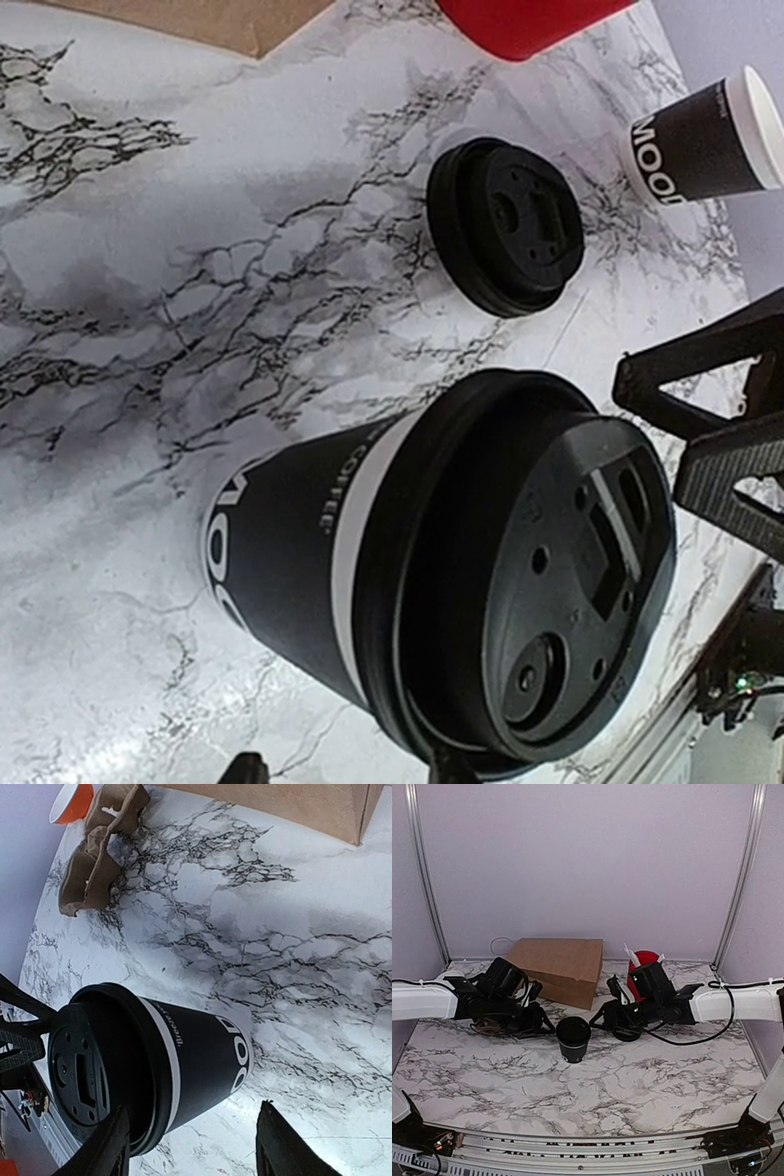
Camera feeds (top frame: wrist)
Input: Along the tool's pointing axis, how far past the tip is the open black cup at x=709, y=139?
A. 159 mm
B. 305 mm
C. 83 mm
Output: B. 305 mm
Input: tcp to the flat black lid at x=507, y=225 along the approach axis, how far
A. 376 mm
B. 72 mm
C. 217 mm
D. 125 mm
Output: C. 217 mm
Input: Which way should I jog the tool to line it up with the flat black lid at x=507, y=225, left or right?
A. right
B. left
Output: A. right
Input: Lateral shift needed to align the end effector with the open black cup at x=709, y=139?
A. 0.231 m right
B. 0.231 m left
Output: A. 0.231 m right
